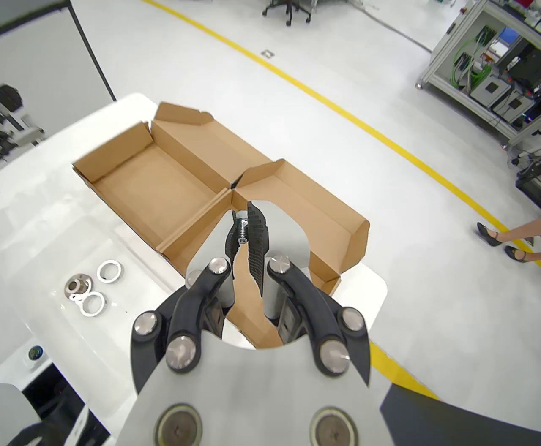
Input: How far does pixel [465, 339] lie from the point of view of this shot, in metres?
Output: around 1.161 m
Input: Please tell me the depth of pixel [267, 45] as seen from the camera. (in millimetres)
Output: around 2186 mm
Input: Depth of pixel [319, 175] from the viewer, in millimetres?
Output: around 1540 mm
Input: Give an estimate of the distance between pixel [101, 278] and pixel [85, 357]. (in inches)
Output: around 5.9 in
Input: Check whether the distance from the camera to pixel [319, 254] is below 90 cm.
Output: yes
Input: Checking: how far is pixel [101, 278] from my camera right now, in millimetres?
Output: around 426 mm
